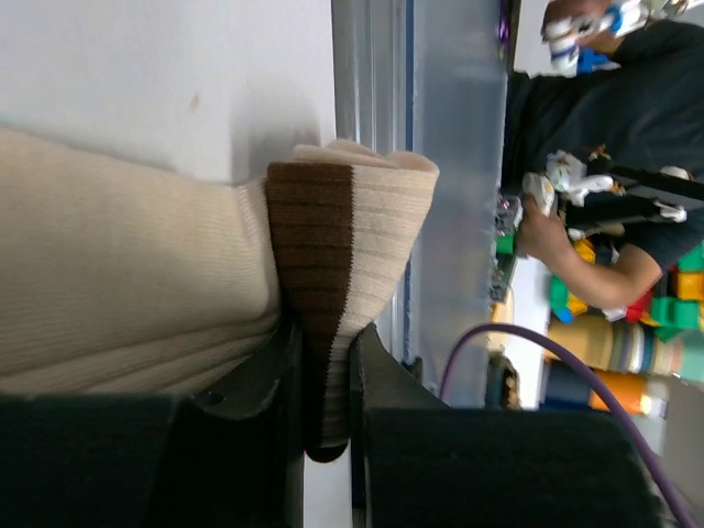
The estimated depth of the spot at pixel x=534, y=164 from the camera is 95cm.
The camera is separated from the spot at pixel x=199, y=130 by 11cm.
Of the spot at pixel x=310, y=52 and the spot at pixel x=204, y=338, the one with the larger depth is the spot at pixel x=310, y=52.
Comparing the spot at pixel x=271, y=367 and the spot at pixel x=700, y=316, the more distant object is the spot at pixel x=700, y=316.
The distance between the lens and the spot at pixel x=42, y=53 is 7cm.
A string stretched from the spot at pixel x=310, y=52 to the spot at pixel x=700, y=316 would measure 227cm.
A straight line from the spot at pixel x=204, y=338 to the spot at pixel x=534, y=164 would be 99cm long.
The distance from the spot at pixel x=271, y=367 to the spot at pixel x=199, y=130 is 6cm.
